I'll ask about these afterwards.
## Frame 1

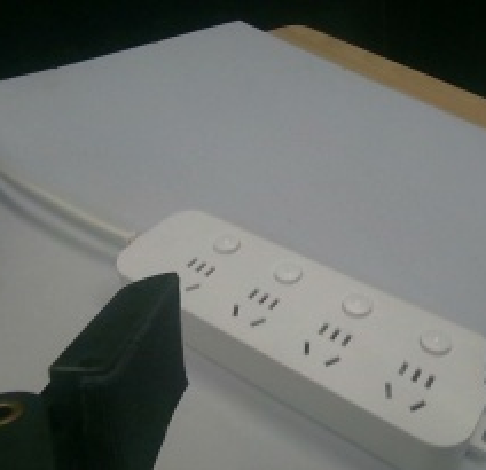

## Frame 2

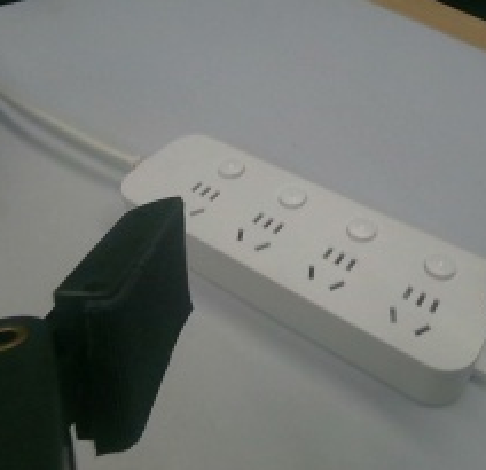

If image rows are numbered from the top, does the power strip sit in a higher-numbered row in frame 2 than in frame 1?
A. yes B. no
B. no
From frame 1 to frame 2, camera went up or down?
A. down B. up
A. down
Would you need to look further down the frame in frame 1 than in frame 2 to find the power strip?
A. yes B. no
A. yes
